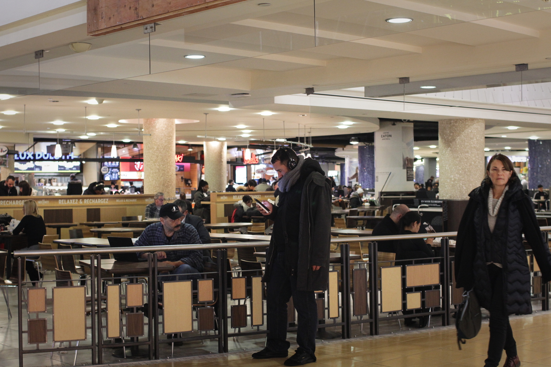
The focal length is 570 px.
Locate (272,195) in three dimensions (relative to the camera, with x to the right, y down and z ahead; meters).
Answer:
(-0.11, 0.37, 18.08)

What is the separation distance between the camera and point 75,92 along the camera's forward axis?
31.5ft

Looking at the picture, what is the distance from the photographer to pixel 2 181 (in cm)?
1371

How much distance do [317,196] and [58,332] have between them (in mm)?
2090

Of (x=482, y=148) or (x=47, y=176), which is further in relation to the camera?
(x=47, y=176)

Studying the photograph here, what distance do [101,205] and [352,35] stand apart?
10.9 meters

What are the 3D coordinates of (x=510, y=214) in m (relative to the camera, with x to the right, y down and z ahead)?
(1.45, 0.19, 3.51)

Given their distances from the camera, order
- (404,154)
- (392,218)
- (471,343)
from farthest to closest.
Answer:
(404,154) → (392,218) → (471,343)

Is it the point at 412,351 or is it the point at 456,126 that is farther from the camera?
the point at 456,126

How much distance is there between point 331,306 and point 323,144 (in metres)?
21.3

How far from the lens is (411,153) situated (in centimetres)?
1733

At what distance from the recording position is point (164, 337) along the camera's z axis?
5008mm

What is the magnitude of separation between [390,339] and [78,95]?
23.7 feet

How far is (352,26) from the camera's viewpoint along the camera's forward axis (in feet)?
14.7

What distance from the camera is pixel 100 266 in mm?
4160

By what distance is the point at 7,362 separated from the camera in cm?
437

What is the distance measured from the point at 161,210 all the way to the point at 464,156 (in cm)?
1028

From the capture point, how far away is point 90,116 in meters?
13.7

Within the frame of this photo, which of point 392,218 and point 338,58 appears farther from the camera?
point 338,58

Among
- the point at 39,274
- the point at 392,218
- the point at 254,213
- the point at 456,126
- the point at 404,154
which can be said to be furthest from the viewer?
the point at 404,154

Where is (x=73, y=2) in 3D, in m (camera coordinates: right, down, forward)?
(-1.87, -1.67, 5.23)

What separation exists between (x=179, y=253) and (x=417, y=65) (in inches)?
175

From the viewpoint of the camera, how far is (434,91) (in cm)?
766
